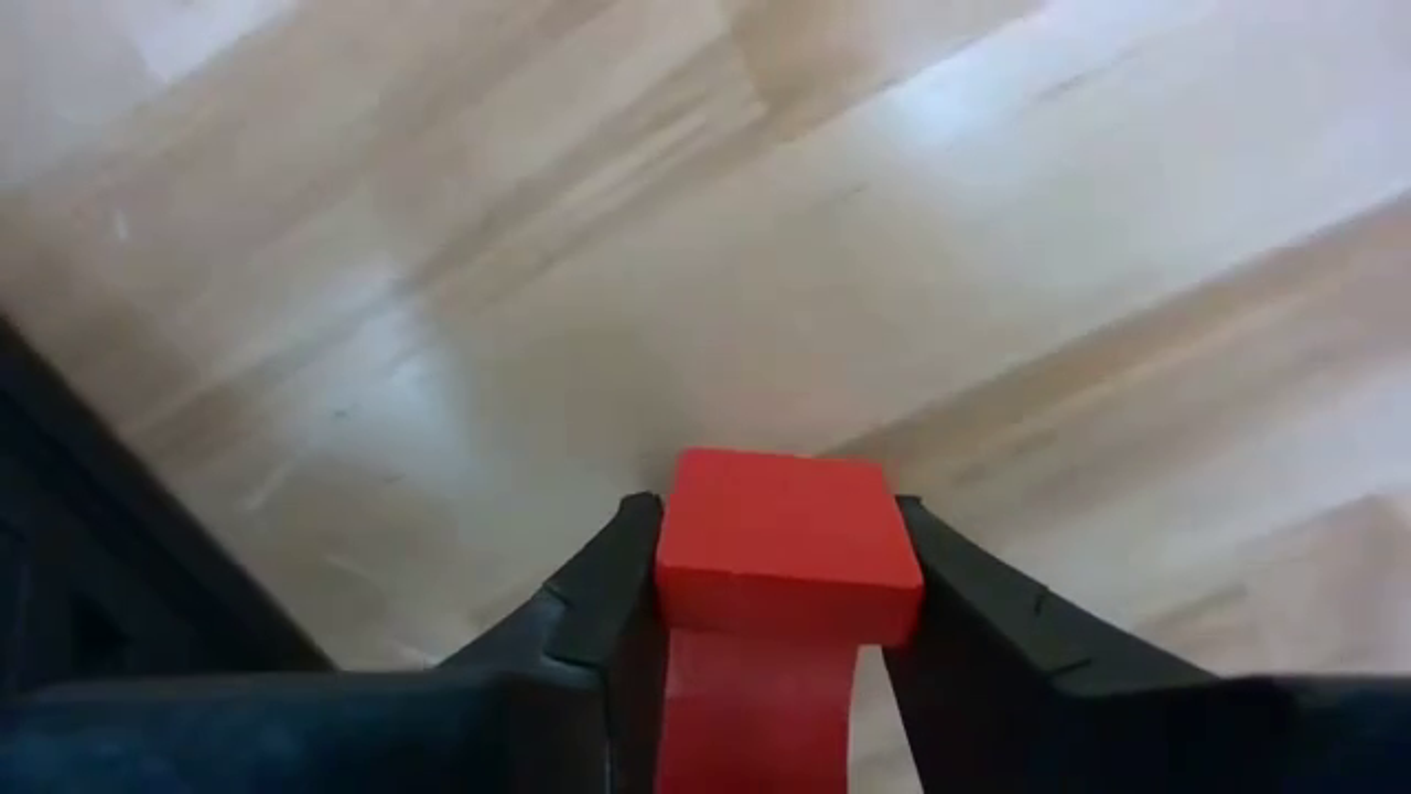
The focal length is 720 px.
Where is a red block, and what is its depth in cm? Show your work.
Location: (792, 548)
Endpoints: (666, 621), (916, 621)
Size in pixels = 916 - 666 = 250 px
Physical size ≈ 2.8 cm
Depth = focal length * physical size / size in pixels = 720 * 2.8 / 250 = 8.1 cm
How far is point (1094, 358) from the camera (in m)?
0.10
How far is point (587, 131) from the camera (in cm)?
9.4
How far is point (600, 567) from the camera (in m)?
0.08
